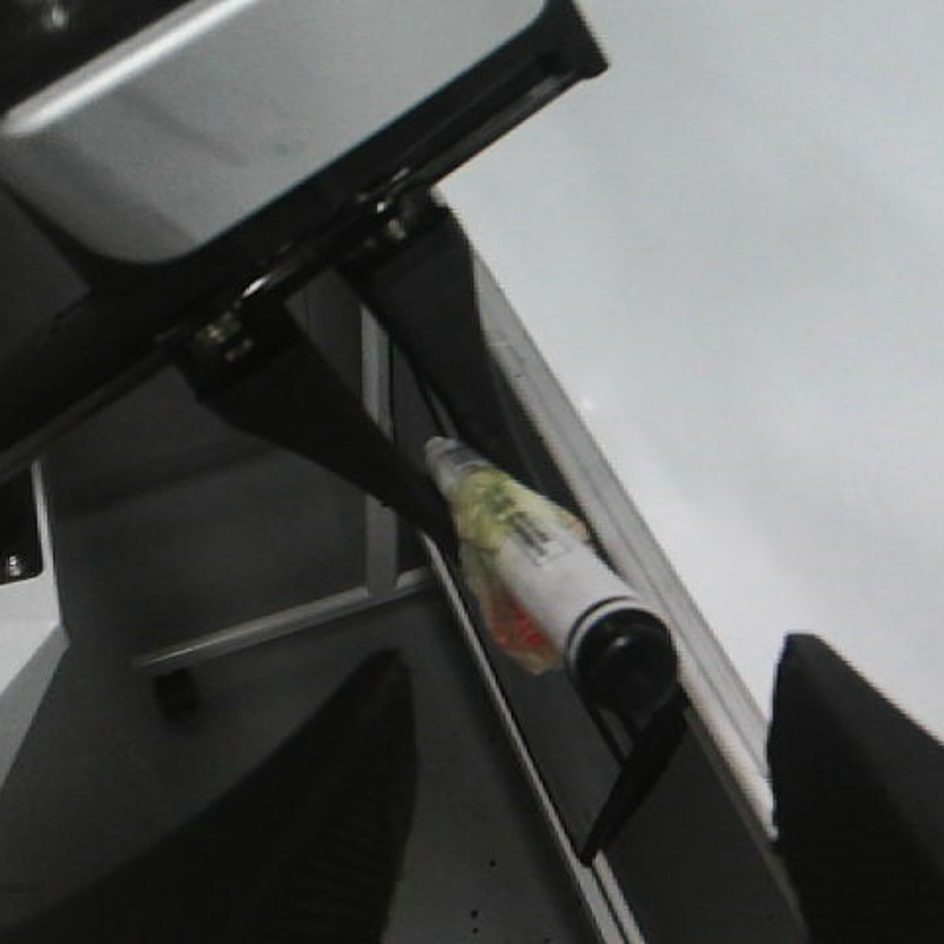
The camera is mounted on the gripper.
**Question:** the move, not forward, that aims the claw at the marker at x=535, y=559, in metres? Roughly is fine.
**Answer:** left by 0.01 metres and up by 0.00 metres

**Question:** How far apart are the jaw tips and the whiteboard at x=905, y=295, in metres? Roughly is fine.
**Answer:** 0.28 metres

